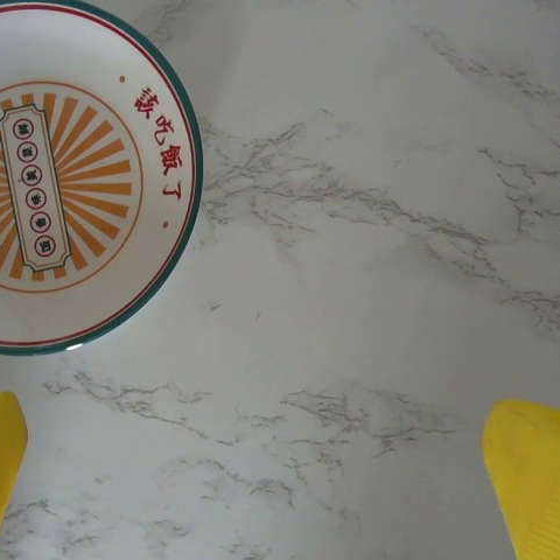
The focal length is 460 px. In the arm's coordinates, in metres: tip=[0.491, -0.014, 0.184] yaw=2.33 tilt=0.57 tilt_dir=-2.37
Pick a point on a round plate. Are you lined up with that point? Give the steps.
Round plate: pixel (39, 152)
Spot straight below the gripper: (256, 346)
Gap right in the picture ≈ -0.129 m
Gap up in the picture ≈ 0.111 m
Picture right, in the arm's axes = (cos(yaw), sin(yaw)) = (cos(2.33), sin(2.33)) = (-0.688, 0.725)
Picture up, in the arm's axes = (-sin(yaw), cos(yaw)) = (-0.725, -0.688)
Move = gap right × picture right + gap up × picture up = -0.129 × (-0.688, 0.725) + 0.111 × (-0.725, -0.688) = (0.008, -0.170) m
Target = tip + move = (0.491, -0.014) + (0.008, -0.170) = (0.499, -0.184) m
Distance to move = √(0.008² + (-0.170)²) = 0.170 m
Lined up (within 0.02 m)? 0.170 ≥ 0.02, so no
